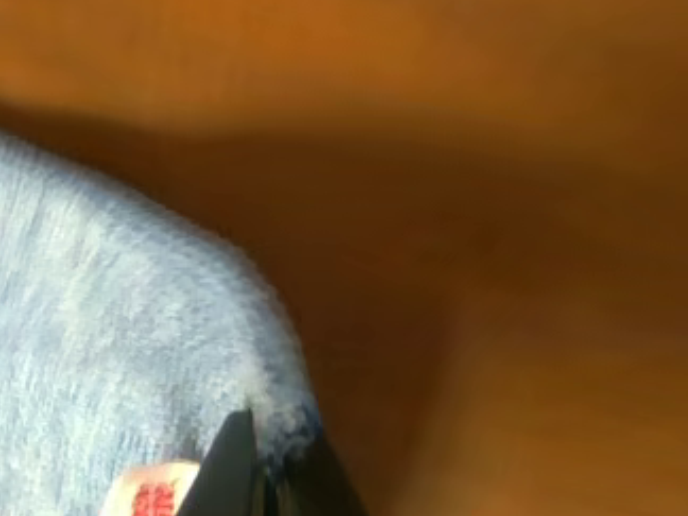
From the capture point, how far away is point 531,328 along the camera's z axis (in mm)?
130

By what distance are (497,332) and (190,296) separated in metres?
0.058

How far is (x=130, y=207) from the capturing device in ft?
0.449

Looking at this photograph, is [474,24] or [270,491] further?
[474,24]

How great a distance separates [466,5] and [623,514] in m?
0.095

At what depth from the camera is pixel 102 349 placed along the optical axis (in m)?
0.137

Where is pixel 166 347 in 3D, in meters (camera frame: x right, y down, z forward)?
(-0.035, 0.017, 0.133)

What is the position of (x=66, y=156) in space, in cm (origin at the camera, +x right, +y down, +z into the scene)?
(-5.9, -2.2, 14.0)

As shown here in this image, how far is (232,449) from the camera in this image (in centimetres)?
8.0

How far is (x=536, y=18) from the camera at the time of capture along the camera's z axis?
0.413 ft

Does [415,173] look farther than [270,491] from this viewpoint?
Yes

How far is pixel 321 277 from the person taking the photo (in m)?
0.134

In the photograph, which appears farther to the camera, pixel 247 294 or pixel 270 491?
pixel 247 294

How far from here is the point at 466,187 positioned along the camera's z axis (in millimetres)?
130

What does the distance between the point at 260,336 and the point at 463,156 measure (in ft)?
0.163

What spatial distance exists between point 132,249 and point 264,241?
27mm

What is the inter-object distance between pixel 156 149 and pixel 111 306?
3.3cm

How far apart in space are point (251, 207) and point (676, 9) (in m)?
0.083

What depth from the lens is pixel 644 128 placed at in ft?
0.409

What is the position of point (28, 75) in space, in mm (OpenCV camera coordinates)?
(-69, -40, 141)

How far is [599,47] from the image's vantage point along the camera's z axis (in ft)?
0.409
